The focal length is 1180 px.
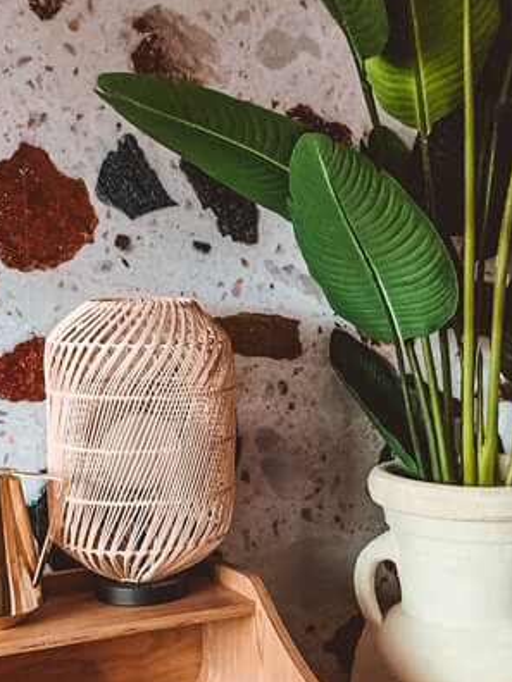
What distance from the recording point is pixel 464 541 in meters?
1.52

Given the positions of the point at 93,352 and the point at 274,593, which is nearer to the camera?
the point at 93,352

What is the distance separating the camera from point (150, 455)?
144cm

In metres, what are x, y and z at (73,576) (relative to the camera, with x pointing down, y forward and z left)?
(0.31, 1.57, 0.24)

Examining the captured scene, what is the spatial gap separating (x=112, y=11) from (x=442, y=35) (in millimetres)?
452

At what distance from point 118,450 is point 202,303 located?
13.6 inches

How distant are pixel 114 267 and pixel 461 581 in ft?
2.09

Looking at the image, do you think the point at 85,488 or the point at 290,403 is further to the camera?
the point at 290,403

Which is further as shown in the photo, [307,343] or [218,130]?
[307,343]

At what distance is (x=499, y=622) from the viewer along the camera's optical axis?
1.55 metres

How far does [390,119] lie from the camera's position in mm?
1852

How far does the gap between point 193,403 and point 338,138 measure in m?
0.57

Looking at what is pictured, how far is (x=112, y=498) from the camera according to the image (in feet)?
4.74

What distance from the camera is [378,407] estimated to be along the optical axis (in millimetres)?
1758

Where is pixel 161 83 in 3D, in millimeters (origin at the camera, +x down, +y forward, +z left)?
(-313, 1464, 114)

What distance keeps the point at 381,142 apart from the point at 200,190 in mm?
268

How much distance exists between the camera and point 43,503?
1.59m

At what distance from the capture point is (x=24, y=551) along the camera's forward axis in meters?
1.39

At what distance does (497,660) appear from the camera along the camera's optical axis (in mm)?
1539

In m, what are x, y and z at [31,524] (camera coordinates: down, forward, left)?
(0.24, 1.55, 0.29)

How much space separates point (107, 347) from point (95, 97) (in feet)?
1.24
